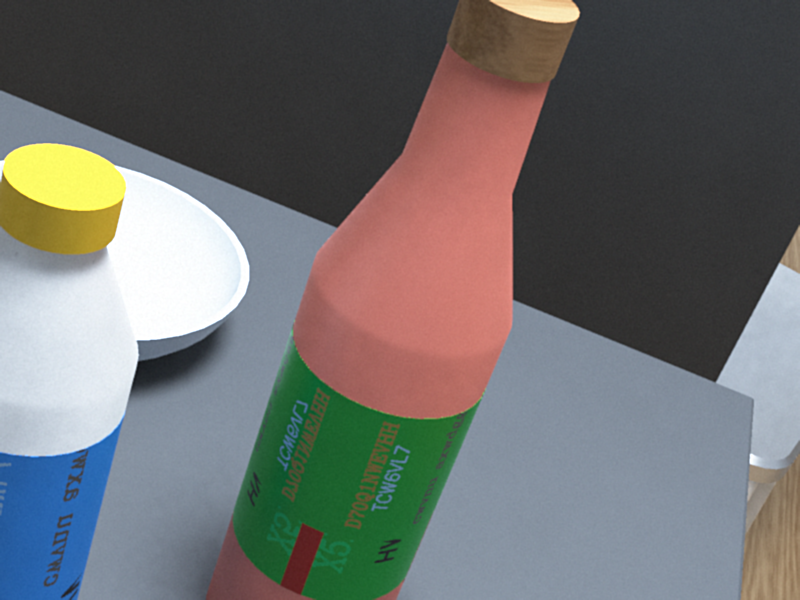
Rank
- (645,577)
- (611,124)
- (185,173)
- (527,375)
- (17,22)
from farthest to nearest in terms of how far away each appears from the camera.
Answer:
(17,22) > (611,124) > (185,173) > (527,375) > (645,577)

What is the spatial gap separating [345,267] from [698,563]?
255 mm

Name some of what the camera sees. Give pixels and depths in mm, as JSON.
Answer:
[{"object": "bottle", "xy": [397, 330], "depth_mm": 382}]

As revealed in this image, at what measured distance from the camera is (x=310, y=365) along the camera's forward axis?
40.1 cm

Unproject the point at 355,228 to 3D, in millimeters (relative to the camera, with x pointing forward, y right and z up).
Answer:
(390, -12, 20)

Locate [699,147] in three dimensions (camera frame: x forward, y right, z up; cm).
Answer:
(81.0, 17.1, 8.7)

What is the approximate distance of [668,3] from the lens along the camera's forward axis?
776 mm

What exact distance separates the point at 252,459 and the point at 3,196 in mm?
131

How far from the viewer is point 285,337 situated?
0.614m

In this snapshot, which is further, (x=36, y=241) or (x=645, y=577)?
(x=645, y=577)

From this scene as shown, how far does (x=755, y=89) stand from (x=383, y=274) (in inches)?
18.31

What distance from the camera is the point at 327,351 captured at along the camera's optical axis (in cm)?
39.5

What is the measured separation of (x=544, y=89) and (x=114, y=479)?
0.764 feet

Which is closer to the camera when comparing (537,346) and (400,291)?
(400,291)

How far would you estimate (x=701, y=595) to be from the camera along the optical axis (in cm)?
55.6

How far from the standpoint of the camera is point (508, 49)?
1.156 feet

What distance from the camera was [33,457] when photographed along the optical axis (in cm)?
36.3

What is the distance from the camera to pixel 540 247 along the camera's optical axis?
865 millimetres
